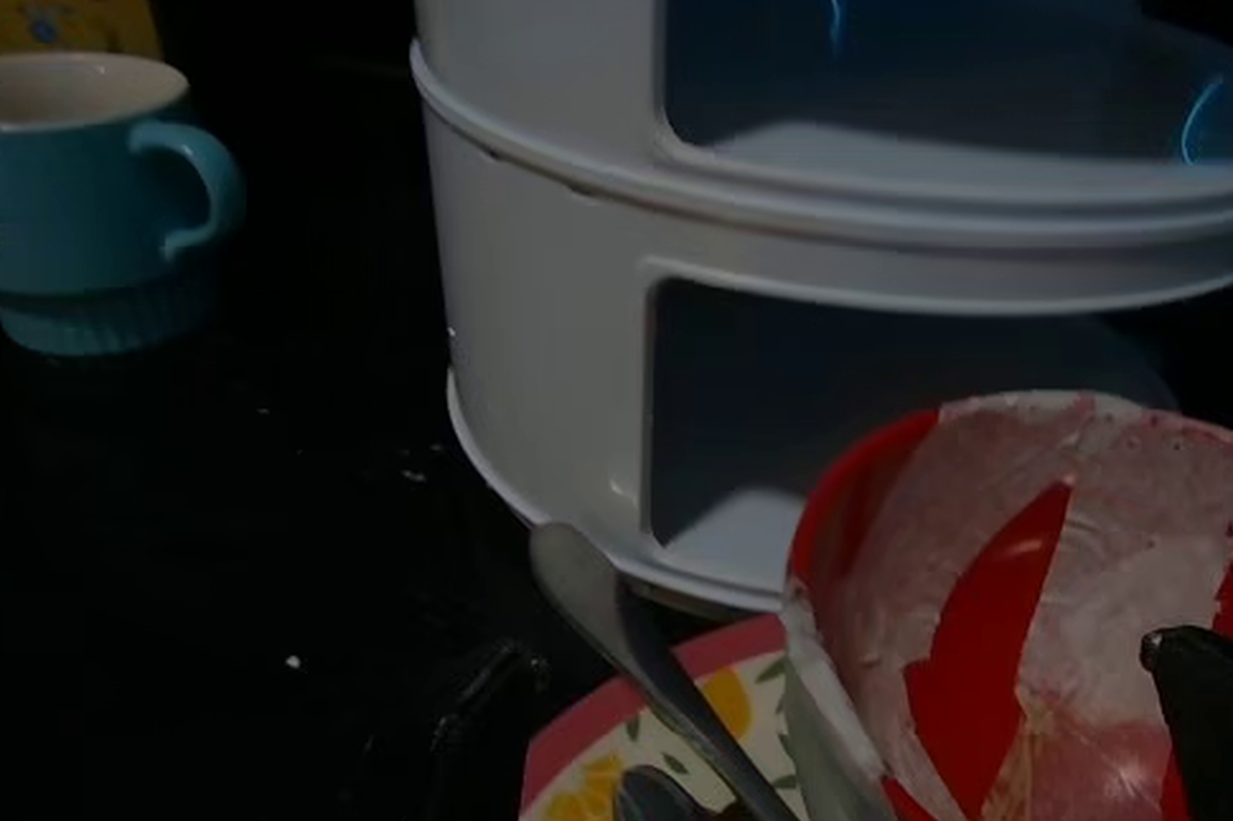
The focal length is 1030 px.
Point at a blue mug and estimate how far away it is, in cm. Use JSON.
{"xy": [74, 189], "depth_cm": 30.4}
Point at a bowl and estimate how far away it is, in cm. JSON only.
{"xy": [1066, 659], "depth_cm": 22.3}
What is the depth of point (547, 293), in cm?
21.8
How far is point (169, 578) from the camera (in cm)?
25.9
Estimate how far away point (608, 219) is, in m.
0.20
